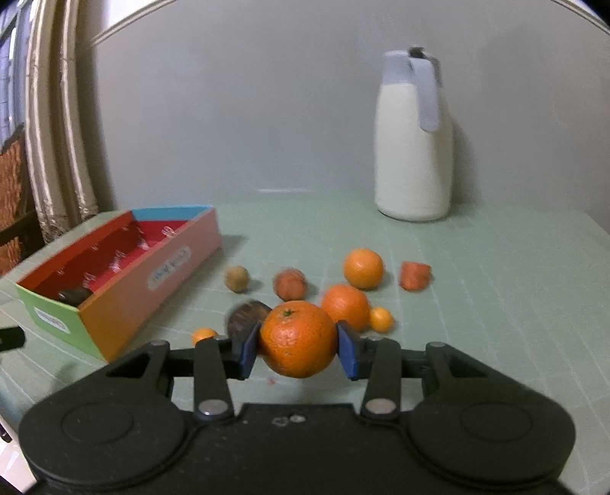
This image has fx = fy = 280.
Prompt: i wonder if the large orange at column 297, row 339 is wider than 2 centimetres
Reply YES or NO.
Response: YES

